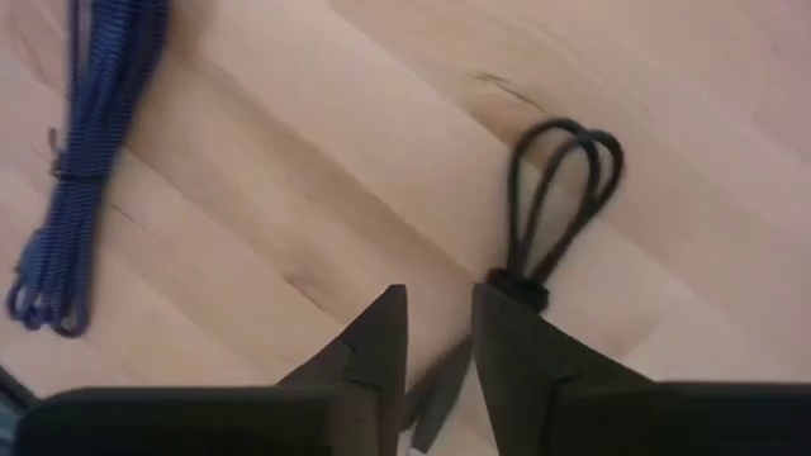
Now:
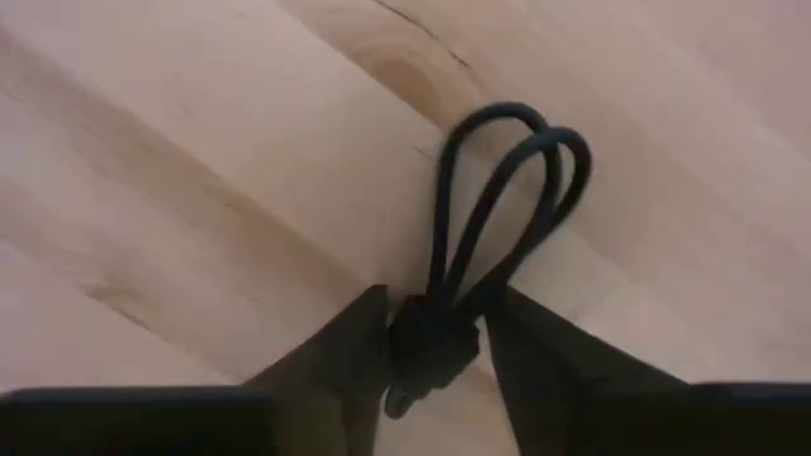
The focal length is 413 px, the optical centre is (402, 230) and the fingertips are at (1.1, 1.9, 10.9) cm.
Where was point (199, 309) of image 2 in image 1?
[356, 293]
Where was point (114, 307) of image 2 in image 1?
[301, 290]
